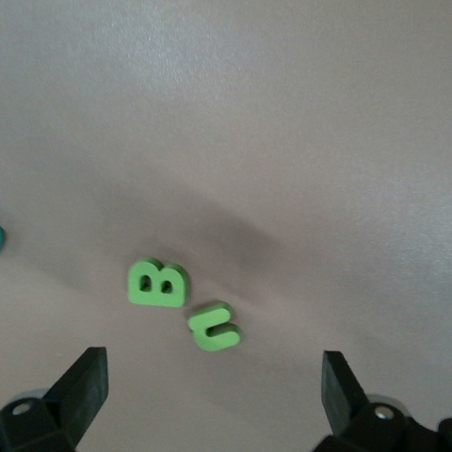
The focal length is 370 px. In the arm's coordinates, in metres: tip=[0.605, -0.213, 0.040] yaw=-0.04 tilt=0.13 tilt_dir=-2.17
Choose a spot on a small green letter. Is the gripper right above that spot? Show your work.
Small green letter: pixel (156, 284)
Where the gripper would land: (224, 329)
Error right in the image ≈ -0.036 m
Error up in the image ≈ 0.026 m
Image right, in the arm's axes = (cos(yaw), sin(yaw)) = (cos(-0.04), sin(-0.04)) = (0.999, -0.040)
Image up, in the arm's axes = (-sin(yaw), cos(yaw)) = (0.040, 0.999)
Move = error right * image right + error up * image up = -0.036 * (0.999, -0.040) + 0.026 * (0.040, 0.999) = (-0.035, 0.027) m
Target = tip + move = (0.605, -0.213) + (-0.035, 0.027) = (0.570, -0.186) m
Length of the move = sqrt((-0.035)^2 + 0.027^2) = 0.044 m
Lined up (within 0.02 m)? 0.044 >= 0.02, so no
